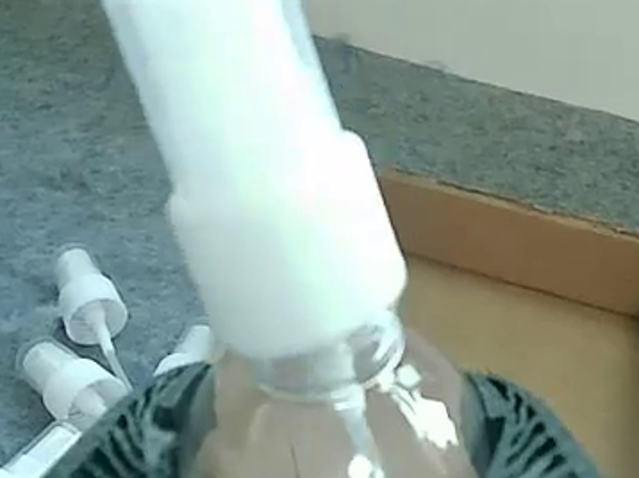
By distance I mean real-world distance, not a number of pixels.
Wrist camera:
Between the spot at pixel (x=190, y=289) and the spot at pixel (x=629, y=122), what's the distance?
about 27 cm
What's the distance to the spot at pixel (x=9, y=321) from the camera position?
about 32 cm
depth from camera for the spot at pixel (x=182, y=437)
about 11 cm
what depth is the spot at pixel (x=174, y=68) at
about 8 cm
